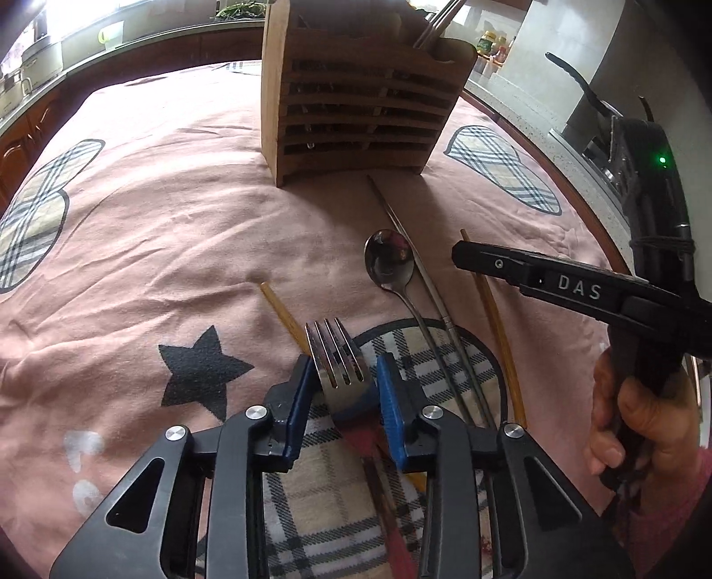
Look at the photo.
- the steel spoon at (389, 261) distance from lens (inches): 6.0
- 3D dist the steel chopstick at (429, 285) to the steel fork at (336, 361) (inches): 3.0
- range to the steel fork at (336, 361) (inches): 4.8
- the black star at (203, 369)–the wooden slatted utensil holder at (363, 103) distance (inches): 7.3
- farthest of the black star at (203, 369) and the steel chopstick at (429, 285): steel chopstick
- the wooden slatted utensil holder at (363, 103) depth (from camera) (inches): 6.1
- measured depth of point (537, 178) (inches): 12.4
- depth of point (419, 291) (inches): 6.4
